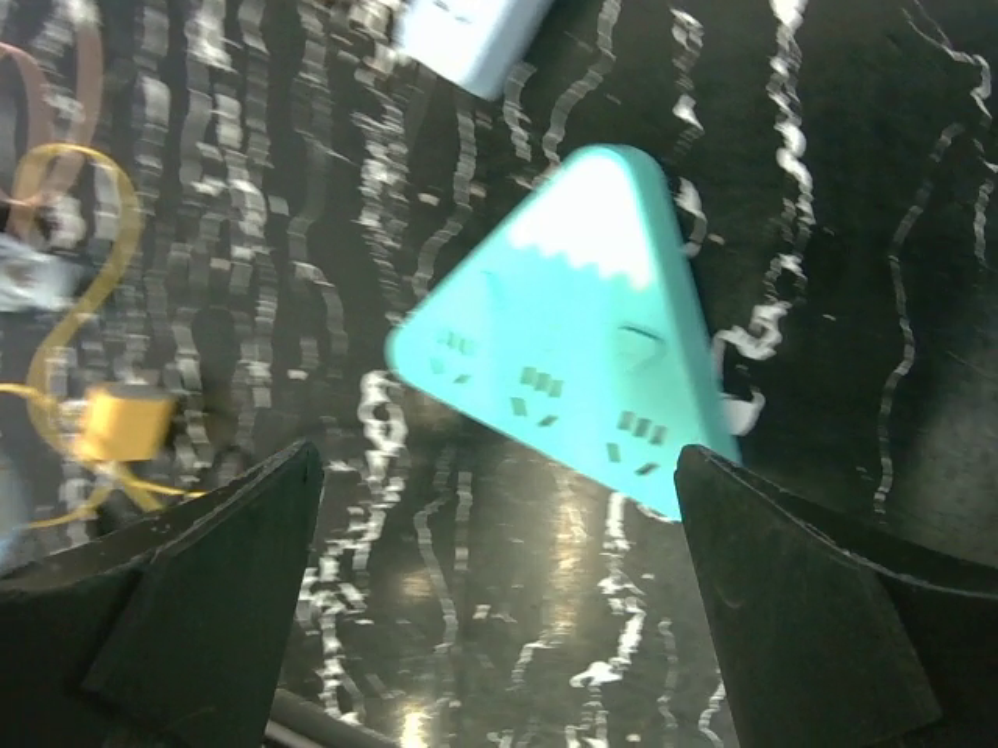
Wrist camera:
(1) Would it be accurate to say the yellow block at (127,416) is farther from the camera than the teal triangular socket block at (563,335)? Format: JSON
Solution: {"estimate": "yes"}
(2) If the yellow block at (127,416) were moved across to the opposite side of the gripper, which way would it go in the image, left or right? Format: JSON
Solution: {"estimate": "right"}
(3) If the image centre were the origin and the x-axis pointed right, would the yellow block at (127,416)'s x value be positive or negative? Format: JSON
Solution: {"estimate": "negative"}
